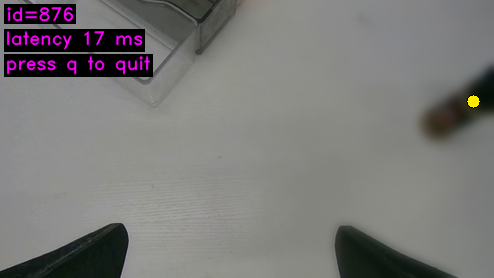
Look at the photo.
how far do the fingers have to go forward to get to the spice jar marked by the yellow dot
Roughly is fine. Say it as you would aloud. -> one hundred ninety-two millimetres
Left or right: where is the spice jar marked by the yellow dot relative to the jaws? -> right
